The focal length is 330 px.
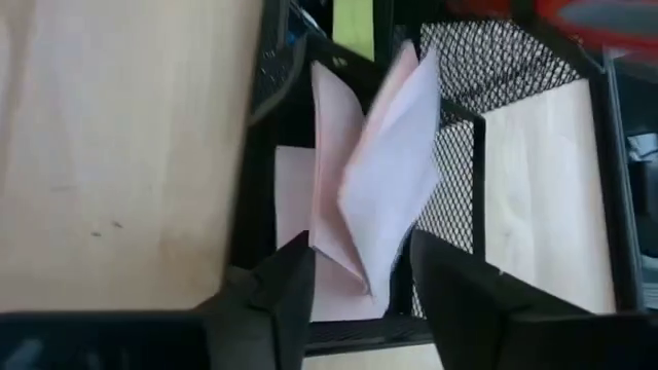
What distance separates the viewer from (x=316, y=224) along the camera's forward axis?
0.321ft

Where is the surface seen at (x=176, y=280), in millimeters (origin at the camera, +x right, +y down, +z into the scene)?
(-59, 36, 127)

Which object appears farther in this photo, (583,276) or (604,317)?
(583,276)

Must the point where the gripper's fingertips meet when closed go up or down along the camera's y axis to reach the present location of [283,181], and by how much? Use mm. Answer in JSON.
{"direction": "up", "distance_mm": 20}

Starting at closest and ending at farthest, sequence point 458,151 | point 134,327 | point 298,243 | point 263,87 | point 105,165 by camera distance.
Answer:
point 134,327
point 298,243
point 105,165
point 263,87
point 458,151

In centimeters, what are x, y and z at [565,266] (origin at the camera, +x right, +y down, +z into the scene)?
(22.2, 7.6, 31.0)

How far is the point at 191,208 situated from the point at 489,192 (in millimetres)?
215

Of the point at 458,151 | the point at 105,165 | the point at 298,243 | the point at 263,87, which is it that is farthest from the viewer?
the point at 458,151

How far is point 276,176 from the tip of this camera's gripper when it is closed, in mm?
55

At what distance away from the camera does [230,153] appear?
0.15 m

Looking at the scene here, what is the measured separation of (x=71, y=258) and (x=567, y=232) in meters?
0.38

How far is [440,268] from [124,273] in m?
0.11

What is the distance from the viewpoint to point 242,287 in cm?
6.7

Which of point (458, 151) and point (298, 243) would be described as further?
point (458, 151)

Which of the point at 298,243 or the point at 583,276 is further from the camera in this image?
the point at 583,276

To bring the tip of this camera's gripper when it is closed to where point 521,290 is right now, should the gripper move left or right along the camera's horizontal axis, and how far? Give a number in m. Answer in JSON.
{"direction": "right", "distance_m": 0.026}

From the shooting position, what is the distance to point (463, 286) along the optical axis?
2.77 inches

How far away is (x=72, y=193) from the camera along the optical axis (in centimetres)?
11.2

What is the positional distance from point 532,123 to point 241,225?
292 mm

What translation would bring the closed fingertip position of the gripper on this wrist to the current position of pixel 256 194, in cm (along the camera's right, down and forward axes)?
(-4.3, -1.5, 3.5)

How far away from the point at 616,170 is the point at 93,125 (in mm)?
475

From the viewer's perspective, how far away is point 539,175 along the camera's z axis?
305mm

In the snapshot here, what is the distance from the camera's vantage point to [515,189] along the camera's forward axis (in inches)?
10.88

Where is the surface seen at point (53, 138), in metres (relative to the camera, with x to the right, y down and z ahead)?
(-0.094, -0.016, 0.111)

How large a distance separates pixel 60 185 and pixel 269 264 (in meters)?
0.09

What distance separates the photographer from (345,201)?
0.320 ft

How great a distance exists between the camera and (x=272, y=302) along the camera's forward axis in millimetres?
61
